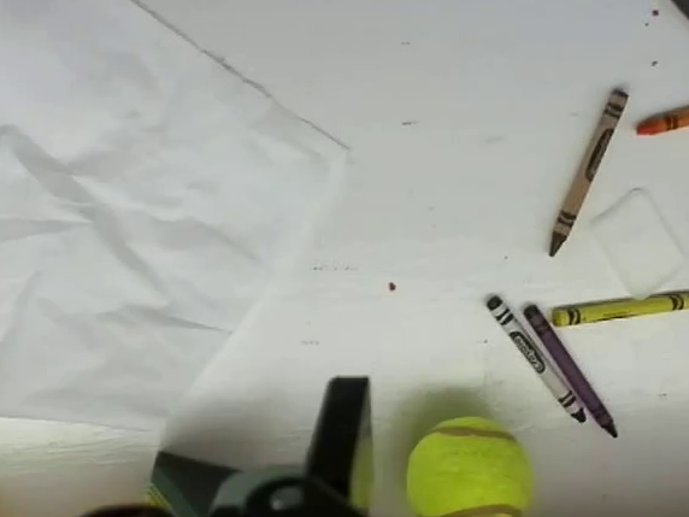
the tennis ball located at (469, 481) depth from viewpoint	41.5 cm
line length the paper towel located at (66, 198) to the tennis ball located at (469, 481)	22.9 cm
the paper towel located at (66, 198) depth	42.6 cm
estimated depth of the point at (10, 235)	42.5 cm
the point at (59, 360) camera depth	43.6 cm
